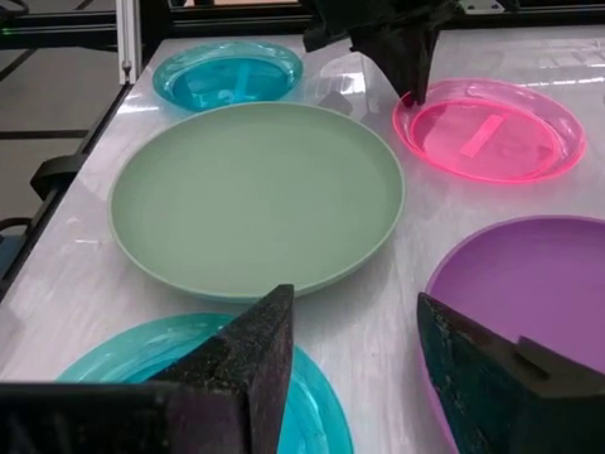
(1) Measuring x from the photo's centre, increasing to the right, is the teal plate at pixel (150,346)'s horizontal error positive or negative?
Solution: negative
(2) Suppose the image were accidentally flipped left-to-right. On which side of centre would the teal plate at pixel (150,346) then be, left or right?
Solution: right
